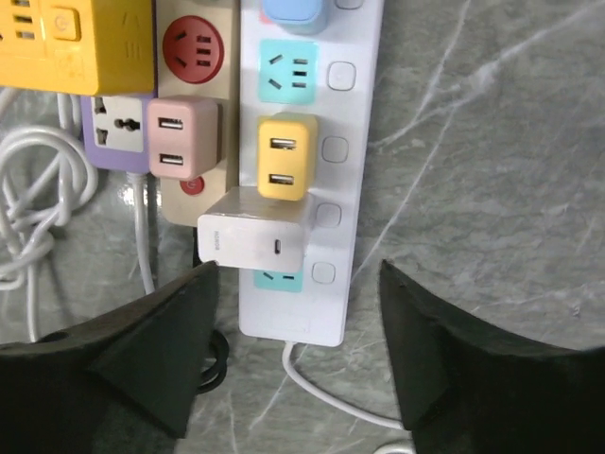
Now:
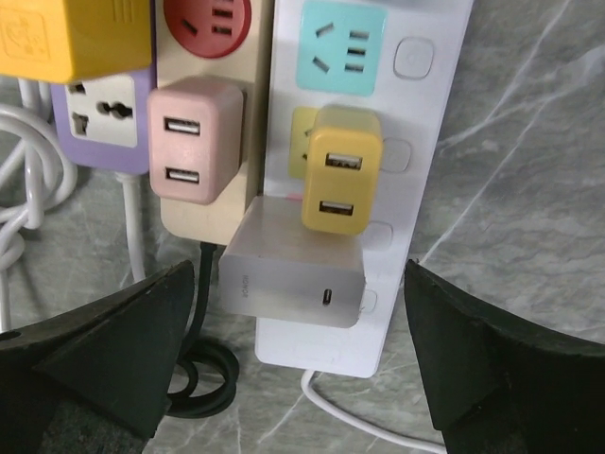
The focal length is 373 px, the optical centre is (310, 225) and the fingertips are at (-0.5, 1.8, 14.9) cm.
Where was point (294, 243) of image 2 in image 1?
[255, 209]
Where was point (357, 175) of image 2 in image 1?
[293, 153]
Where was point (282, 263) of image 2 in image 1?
[242, 220]
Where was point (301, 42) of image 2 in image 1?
[260, 68]
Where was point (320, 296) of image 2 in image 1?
[272, 246]
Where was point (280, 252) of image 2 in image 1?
[243, 213]
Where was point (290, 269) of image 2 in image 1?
[250, 224]
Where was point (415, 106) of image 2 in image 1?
[346, 110]
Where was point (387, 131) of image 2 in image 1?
[327, 131]
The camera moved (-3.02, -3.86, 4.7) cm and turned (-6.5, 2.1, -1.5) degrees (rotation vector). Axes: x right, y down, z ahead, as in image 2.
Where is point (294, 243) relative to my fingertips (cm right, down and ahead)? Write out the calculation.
Same point in image 1: (255, 209)
Lens distortion: small
With the camera's turn undone = (255, 209) rotated by (6.5, -2.1, 1.5) degrees = (241, 164)
Parallax in y = 164 - 243 = -79 px
Pixels from centre = 164 - 225 = -61 px
Depth = (focal length * move down - pixels from centre * move ahead) / parallax = (373 * (-3.86) - (-61) * 4.7) / (-79) = (-1439.78 - (-286.7)) / (-79) = -1153.08 / (-79) = 14.6 cm
Right of the camera = (x - centre x) * depth / focal length = (294 - 310) * 14.6 / 373 = -0.6 cm
Down from the camera = (y - centre y) * depth / focal length = (243 - 225) * 14.6 / 373 = 0.7 cm
From the fingertips = (right, down, depth) - fingertips = (-0.6, 0.7, 14.6) - (-0.5, 1.8, 14.9) = (-0.1, -1.1, -0.3) cm
Between the fingers? maybe
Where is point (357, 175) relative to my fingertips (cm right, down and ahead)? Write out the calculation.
Same point in image 1: (293, 153)
Lens distortion: small
With the camera's turn undone = (293, 153) rotated by (6.5, -2.1, 1.5) degrees = (281, 107)
Parallax in x = 281 - 357 = -76 px
Pixels from centre = 281 - 310 = -29 px
Depth = (focal length * move right - pixels from centre * move ahead) / parallax = (373 * (-3.02) - (-29) * 4.7) / (-76) = (-1126.46 - (-136.3)) / (-76) = -990.16 / (-76) = 13.0 cm
Right of the camera = (x - centre x) * depth / focal length = (357 - 310) * 13.0 / 373 = 1.6 cm
Down from the camera = (y - centre y) * depth / focal length = (175 - 225) * 13.0 / 373 = -1.7 cm
From the fingertips = (right, down, depth) - fingertips = (1.6, -1.7, 13.0) - (-0.5, 1.8, 14.9) = (2.1, -3.5, -1.9) cm
Between the fingers? no
